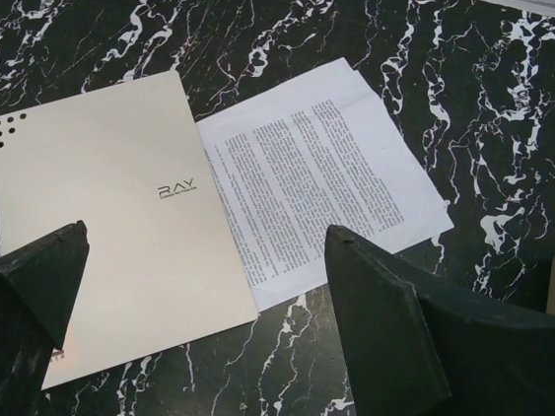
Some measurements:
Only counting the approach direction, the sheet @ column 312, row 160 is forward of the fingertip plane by 9.4 inches.
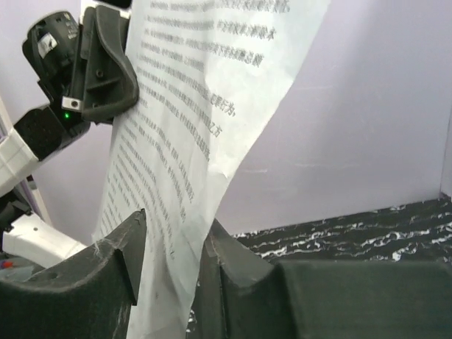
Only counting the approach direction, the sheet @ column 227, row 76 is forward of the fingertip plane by 0.8 inches.
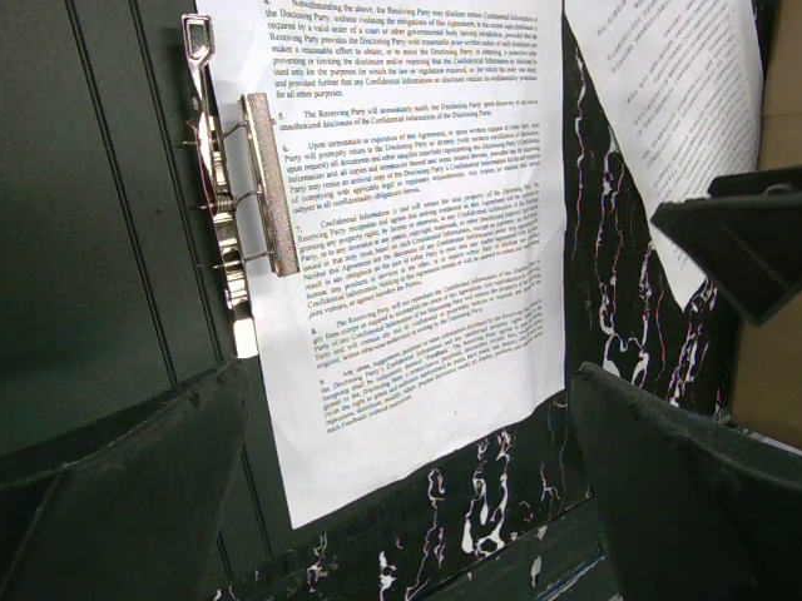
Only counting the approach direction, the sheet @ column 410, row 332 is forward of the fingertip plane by 3.6 inches.
